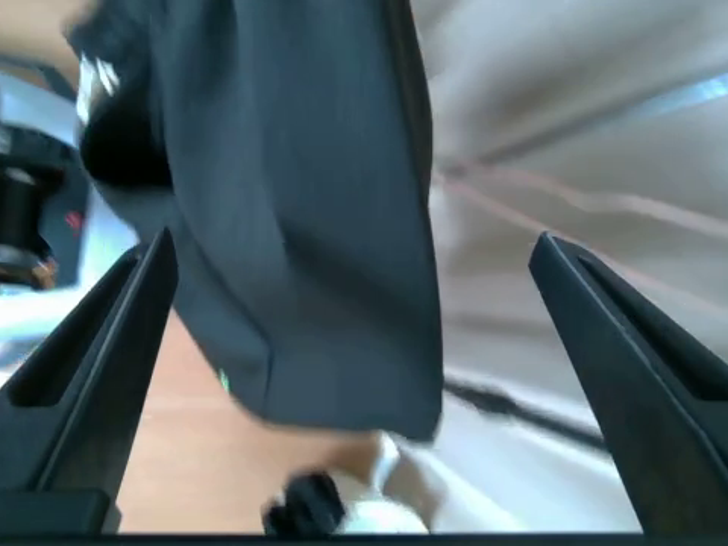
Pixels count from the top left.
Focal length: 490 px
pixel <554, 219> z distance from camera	33.6 in
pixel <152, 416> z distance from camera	45.1 in
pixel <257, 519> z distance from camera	48.8 in
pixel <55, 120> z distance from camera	35.7 in
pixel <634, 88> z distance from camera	27.2 in
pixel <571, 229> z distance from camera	32.3 in
